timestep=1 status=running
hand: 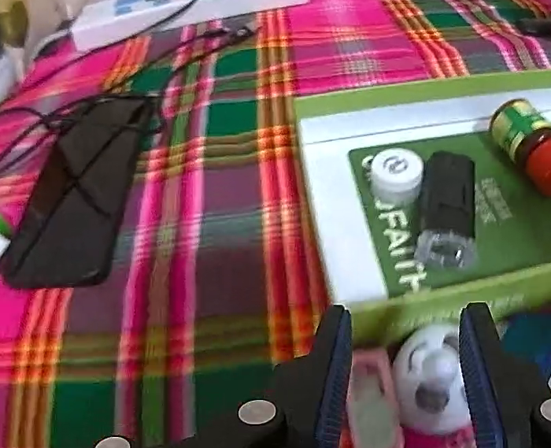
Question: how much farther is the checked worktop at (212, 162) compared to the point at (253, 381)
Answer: About 3.8 inches

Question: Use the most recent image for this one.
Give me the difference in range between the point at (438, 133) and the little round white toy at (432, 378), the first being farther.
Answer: About 4.6 inches

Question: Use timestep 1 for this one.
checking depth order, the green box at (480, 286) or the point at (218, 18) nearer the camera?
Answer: The green box at (480, 286)

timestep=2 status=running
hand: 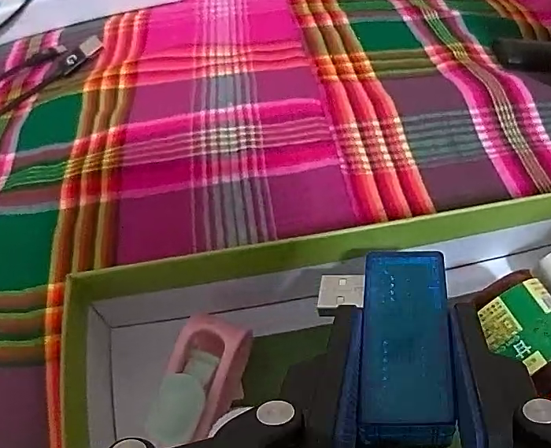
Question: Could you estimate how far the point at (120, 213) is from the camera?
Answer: About 7.7 inches

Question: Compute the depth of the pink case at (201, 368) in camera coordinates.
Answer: About 5.3 inches

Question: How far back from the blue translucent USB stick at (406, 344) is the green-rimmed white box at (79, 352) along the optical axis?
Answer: About 1.1 inches

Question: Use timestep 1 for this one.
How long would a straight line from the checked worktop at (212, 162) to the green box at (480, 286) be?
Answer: About 7.2 inches

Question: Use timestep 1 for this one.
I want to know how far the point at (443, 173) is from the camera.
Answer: About 9.1 inches

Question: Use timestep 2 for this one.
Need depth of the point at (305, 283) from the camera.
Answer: About 6.2 inches

